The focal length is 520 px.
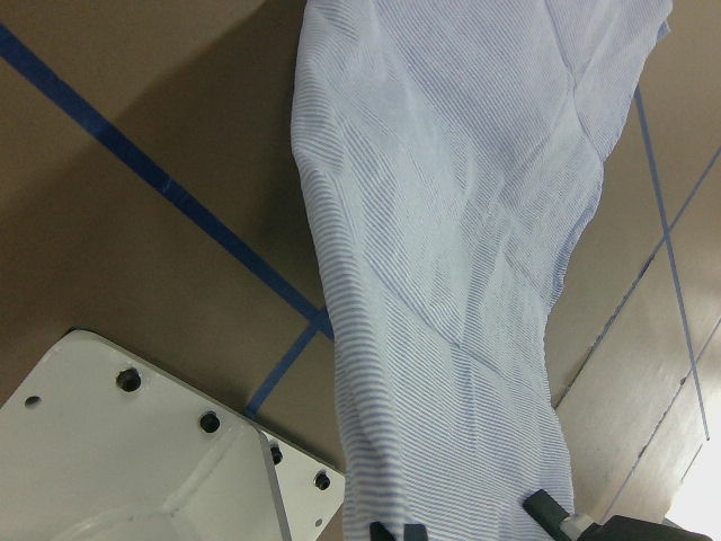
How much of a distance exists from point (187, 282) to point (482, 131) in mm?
225

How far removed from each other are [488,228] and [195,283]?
214mm

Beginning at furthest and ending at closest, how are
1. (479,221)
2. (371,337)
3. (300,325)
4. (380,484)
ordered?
1. (479,221)
2. (300,325)
3. (371,337)
4. (380,484)

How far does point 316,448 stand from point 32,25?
0.30 metres

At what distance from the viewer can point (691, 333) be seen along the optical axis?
88.5 cm

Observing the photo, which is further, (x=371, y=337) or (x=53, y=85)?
(x=53, y=85)

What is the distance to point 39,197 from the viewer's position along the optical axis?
0.23m

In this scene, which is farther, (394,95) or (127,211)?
(394,95)

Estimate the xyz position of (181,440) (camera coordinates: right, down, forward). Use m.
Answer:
(-0.104, 0.097, 0.304)

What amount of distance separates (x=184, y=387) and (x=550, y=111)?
0.34 meters

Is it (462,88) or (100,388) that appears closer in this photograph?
(100,388)

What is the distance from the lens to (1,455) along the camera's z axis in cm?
24.7

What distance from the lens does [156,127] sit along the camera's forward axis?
257 millimetres

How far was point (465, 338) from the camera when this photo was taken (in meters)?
0.36

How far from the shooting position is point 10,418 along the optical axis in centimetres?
24.6

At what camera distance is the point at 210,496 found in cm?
30.9

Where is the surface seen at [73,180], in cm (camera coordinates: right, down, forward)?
(-13.1, -4.2, 23.9)

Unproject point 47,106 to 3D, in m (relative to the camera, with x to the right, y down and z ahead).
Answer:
(-0.135, -0.072, 0.225)

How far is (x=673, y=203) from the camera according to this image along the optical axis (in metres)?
0.68

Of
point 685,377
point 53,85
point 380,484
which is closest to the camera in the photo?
point 380,484

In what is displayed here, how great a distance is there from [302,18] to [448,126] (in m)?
0.12

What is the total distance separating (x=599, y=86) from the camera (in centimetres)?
46.4

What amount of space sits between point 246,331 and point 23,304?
11.8 cm
